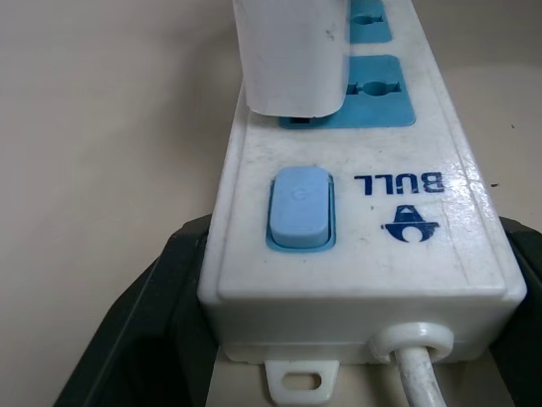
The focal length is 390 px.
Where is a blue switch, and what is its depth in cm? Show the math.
Position in the image: (300, 193)
Opposite edges: (271, 208), (331, 208)
Size in pixels = 331 − 271 = 60 px
Physical size ≈ 1.1 cm
Depth = focal length × physical size / size in pixels = 390 × 1.1 / 60 = 7.2 cm
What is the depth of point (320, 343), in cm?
7.8
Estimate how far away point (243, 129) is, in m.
0.095
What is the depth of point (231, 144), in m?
0.092
